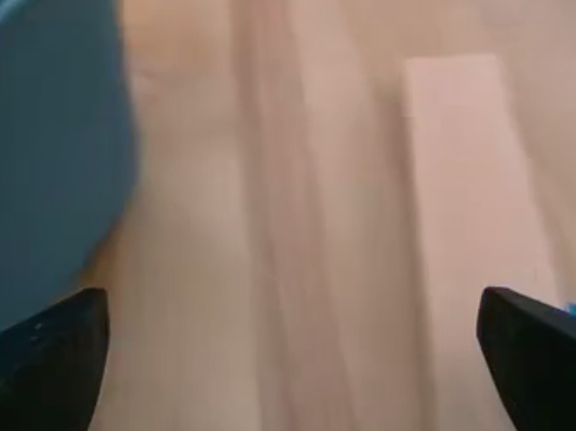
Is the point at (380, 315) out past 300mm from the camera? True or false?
false
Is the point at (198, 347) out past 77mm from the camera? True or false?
true
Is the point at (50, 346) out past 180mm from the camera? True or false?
false
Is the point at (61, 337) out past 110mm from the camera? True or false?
false
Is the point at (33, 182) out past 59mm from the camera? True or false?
true
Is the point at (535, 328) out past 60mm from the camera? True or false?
true
